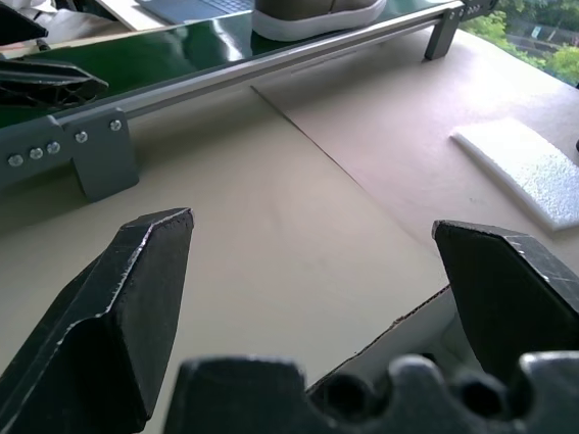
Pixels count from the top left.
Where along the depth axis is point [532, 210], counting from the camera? 349 mm
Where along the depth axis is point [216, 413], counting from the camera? 46 mm
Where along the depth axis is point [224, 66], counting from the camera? 323 mm
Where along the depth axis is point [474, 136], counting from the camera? 415 mm
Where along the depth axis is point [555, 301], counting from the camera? 63 mm
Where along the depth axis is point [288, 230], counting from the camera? 304 mm
